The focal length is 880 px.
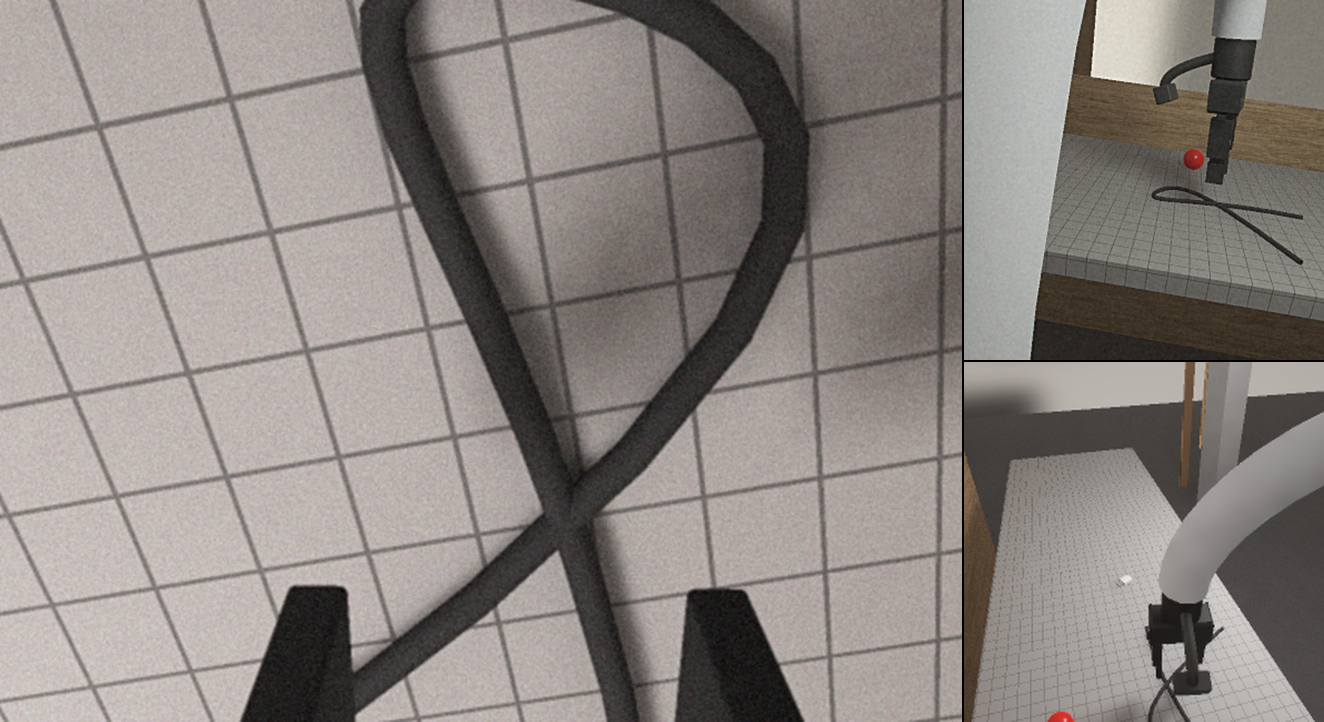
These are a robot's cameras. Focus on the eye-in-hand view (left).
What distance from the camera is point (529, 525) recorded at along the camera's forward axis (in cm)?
16.2

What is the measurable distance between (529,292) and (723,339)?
0.106ft

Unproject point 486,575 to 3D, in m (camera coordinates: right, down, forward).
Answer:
(0.001, 0.040, 0.163)

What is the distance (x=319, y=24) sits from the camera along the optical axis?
0.129m

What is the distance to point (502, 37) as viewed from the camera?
130 mm

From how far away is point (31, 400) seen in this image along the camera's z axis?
15.4cm

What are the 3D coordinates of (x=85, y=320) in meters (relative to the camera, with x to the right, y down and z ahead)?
(-0.067, -0.007, 0.148)

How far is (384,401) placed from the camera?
0.505 feet

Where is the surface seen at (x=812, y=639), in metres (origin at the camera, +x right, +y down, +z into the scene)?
(0.066, 0.055, 0.175)

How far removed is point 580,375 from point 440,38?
0.059m

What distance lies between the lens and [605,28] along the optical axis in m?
0.129

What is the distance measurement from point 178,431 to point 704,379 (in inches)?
3.61

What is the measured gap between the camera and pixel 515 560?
0.525 feet

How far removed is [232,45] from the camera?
0.427 ft

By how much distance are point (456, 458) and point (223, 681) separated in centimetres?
7.1

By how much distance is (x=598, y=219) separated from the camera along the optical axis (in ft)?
0.462

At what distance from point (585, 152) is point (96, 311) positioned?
0.085 meters
